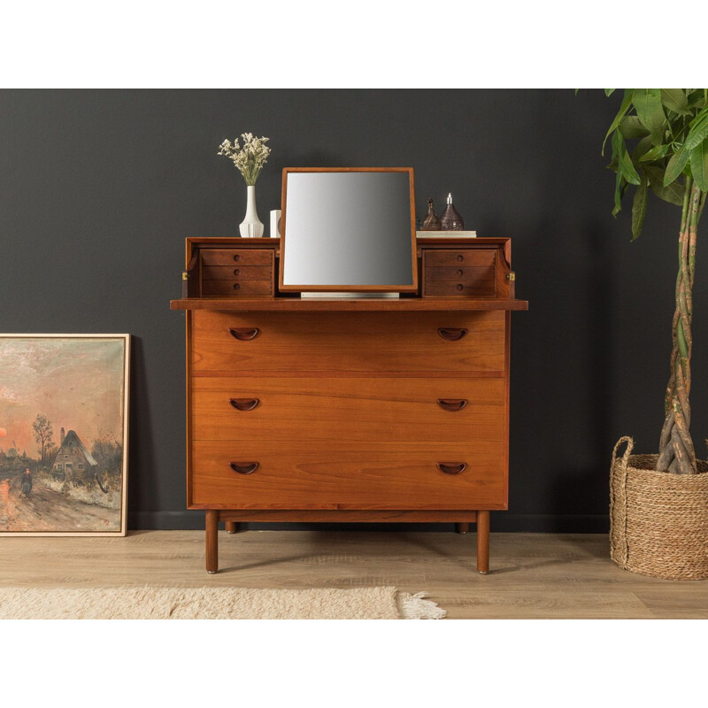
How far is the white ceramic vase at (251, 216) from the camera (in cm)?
308.2
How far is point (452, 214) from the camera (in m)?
3.068
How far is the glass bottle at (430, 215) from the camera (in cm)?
308.6
